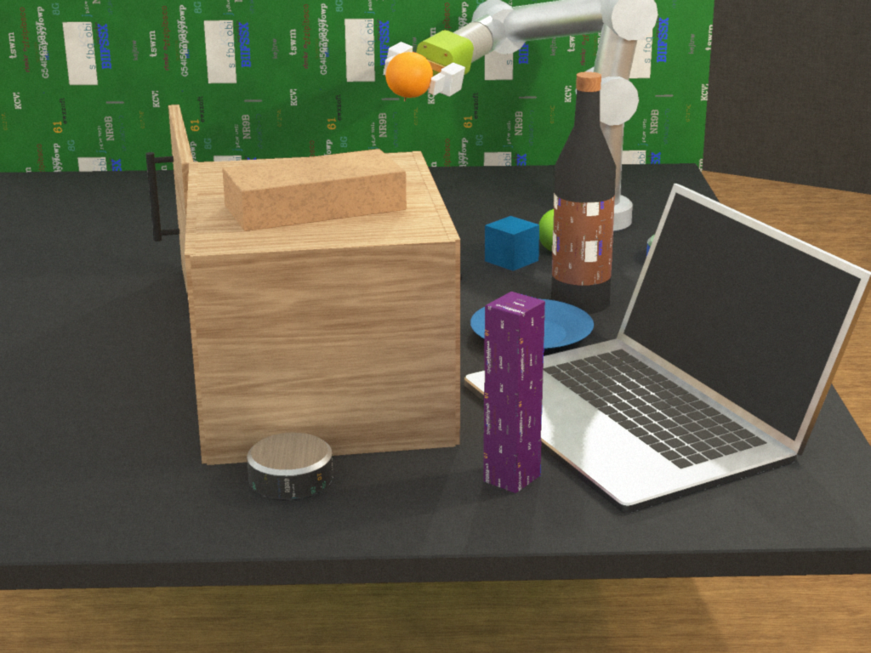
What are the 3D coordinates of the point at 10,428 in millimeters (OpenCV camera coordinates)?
(-462, 111, 1561)

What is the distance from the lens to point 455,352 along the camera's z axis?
4.830 ft

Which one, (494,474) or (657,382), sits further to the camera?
(657,382)

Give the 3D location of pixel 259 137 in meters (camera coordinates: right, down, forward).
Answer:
(-0.290, -0.313, 2.370)

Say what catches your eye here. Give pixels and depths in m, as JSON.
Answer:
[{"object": "laptop", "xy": [703, 360], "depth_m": 1.608}, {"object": "box", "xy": [314, 189], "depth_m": 1.461}]

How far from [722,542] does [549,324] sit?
0.511 metres

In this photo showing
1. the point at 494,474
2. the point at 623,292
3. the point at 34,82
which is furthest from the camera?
the point at 34,82

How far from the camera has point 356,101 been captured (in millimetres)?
2349

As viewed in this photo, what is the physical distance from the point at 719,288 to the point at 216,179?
575mm

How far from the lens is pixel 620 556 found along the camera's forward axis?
52.41 inches

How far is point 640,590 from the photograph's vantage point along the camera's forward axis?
257.5cm

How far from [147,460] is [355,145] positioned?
3.290ft

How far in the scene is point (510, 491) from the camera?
1.430m

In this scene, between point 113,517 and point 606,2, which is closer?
point 113,517

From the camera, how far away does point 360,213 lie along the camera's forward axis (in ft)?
4.890

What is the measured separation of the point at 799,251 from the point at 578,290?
1.210 feet

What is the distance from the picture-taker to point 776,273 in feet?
5.038

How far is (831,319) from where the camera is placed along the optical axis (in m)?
1.463
